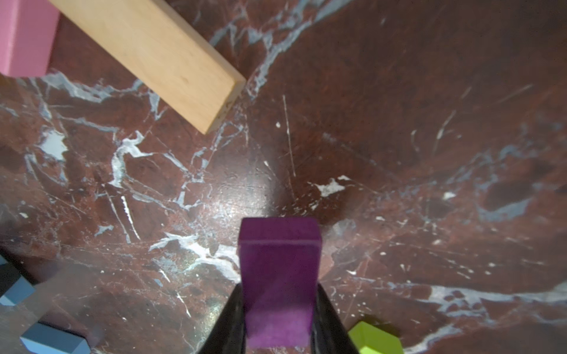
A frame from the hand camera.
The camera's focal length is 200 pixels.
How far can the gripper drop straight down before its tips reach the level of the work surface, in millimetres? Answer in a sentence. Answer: The drop is 26 millimetres.
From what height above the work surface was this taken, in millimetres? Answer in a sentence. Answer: The camera is at 89 millimetres.
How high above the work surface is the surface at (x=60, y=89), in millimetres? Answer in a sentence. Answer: It's 0 millimetres up.
